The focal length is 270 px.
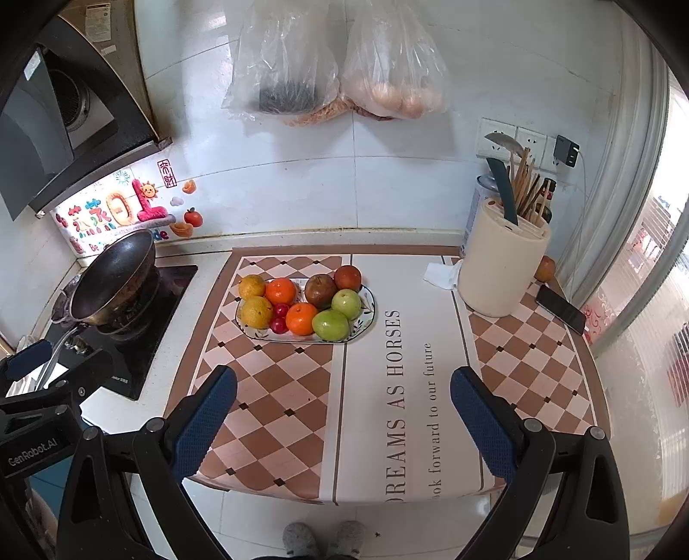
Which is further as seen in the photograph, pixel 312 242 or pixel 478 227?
pixel 312 242

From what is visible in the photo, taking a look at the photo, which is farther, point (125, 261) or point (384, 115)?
point (125, 261)

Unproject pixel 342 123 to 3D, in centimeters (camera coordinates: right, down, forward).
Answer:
(-0.1, -33.7, 45.4)

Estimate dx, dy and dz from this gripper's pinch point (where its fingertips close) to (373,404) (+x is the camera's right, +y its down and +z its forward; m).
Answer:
(0.049, 0.146, 0.276)

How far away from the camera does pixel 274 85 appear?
303 mm

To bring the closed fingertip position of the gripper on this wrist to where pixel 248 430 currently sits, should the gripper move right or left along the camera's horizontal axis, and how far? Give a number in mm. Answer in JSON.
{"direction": "left", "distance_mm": 158}

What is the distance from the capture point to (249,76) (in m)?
0.281

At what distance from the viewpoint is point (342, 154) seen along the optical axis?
0.506m

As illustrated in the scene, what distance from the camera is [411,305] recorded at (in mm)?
537

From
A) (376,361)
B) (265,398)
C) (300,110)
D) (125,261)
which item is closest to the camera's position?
(300,110)

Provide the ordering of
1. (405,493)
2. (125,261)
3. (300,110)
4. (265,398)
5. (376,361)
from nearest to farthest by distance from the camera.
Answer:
(405,493) < (300,110) < (265,398) < (376,361) < (125,261)

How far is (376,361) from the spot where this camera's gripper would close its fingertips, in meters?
0.344

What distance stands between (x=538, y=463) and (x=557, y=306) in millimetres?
634

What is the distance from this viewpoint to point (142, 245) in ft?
1.820

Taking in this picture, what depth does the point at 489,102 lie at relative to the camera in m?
0.374

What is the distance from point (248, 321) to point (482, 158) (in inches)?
23.56

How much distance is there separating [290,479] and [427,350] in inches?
12.78

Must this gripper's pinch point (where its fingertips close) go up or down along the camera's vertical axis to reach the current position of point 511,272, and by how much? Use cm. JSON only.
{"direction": "up", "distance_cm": 7.3}

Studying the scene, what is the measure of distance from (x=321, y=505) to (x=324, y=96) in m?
1.315

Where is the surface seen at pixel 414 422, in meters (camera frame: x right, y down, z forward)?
(0.115, 0.207, 0.377)

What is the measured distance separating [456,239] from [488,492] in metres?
0.582

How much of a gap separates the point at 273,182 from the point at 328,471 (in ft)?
1.921

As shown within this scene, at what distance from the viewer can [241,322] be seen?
0.497 m

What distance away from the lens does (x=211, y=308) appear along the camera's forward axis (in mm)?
563

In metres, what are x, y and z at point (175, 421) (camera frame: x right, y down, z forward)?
(-0.058, 0.045, 0.071)

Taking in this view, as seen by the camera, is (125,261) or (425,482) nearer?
(425,482)

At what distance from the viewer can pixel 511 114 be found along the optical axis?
0.381 metres
